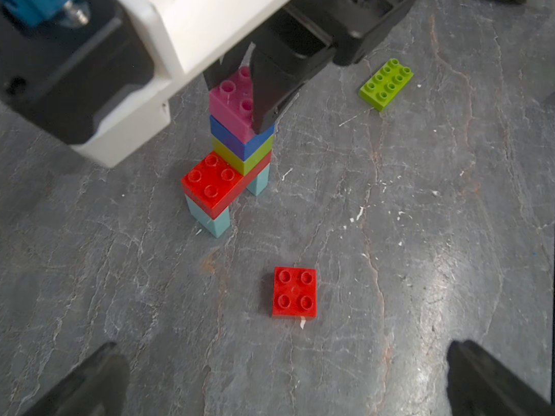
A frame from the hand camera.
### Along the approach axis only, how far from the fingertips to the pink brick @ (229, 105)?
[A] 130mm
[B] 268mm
A

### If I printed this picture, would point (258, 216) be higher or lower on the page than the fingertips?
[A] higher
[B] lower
A

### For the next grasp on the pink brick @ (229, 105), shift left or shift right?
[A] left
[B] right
A

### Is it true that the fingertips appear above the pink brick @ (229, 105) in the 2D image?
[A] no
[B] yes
A

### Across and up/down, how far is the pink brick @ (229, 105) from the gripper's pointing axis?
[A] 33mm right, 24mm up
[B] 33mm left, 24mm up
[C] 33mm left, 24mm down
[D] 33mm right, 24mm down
B

